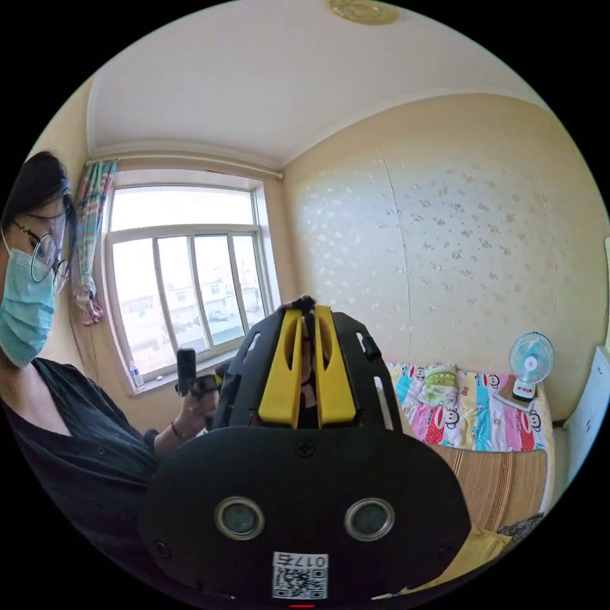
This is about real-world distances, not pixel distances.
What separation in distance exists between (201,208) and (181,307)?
1021 mm

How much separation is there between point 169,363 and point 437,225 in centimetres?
234.1

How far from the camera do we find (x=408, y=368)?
4.091ft

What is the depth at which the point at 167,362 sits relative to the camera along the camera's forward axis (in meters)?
1.231

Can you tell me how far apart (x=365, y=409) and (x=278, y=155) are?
7.888 feet

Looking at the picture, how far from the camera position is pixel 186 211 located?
4.461 ft

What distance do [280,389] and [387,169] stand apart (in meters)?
1.643

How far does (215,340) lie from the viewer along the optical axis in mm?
1574

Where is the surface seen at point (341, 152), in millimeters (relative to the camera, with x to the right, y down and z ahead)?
(336, -1490, 1266)

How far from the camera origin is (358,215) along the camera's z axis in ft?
4.424

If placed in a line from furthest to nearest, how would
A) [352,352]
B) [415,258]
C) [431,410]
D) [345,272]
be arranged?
[345,272] > [415,258] > [431,410] > [352,352]

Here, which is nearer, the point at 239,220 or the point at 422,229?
the point at 422,229

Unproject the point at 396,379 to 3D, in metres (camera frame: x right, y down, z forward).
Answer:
(0.675, 0.501, 1.171)

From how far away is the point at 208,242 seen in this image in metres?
1.523

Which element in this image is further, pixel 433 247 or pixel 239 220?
pixel 239 220

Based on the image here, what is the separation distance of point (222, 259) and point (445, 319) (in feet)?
6.601

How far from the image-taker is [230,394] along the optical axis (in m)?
0.065

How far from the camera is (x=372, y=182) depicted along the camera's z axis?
3.849ft

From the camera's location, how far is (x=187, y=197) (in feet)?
4.414

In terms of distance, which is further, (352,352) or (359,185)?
(359,185)

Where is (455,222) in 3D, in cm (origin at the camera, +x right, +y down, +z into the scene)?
(99.6, -59.0, 84.8)

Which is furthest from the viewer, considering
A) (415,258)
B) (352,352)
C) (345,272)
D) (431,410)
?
(345,272)

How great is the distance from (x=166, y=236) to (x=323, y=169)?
162.0 cm
